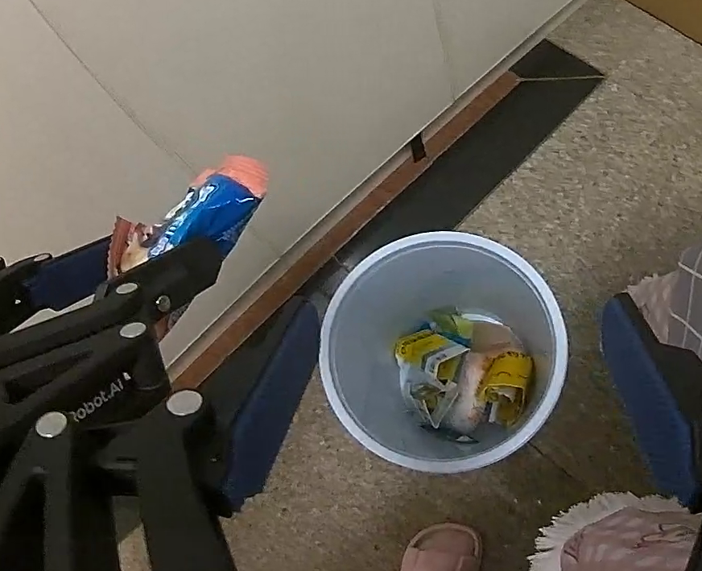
Q: In three-dimensional space, how far apart are the spot at (553, 68) and the spot at (518, 439) (centimeters)?
A: 71.4 cm.
Q: Is it the spot at (640, 151) or the spot at (518, 439) that's farther from the camera?
A: The spot at (640, 151).
Q: Which one's nearer, the spot at (553, 68) or the spot at (376, 320)?
A: The spot at (376, 320).
Q: Compared with the spot at (266, 501), is the spot at (464, 366) closer to the camera? Reply YES or NO.
A: YES.
